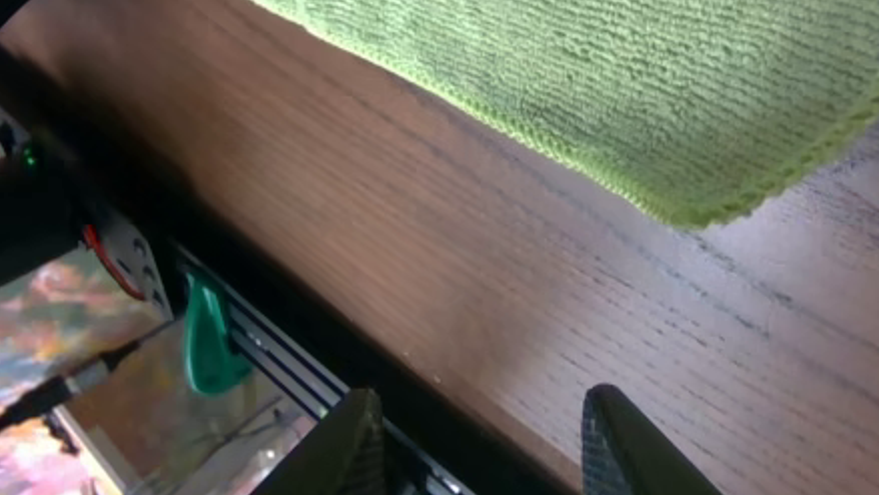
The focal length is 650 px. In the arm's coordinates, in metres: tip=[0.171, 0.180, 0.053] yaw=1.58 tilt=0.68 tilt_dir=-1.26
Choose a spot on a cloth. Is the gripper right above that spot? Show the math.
Cloth: at (673, 1)
Going straight down, the gripper lands at: (668, 219)
Offset right in the image ~ -0.009 m
Offset up in the image ~ 0.045 m
Image right, in the arm's axes = (cos(yaw), sin(yaw)) = (cos(1.58), sin(1.58)) = (-0.009, 1.000)
Image up, in the arm's axes = (-sin(yaw), cos(yaw)) = (-1.000, -0.009)
Move = offset right * image right + offset up * image up = -0.009 * (-0.009, 1.000) + 0.045 * (-1.000, -0.009) = (-0.045, -0.009) m
Target = tip + move = (0.171, 0.180) + (-0.045, -0.009) = (0.126, 0.171) m
Distance to move = sqrt((-0.045)**2 + (-0.009)**2) = 0.046 m
Lined up (within 0.02 m)? 0.046 >= 0.02, so no
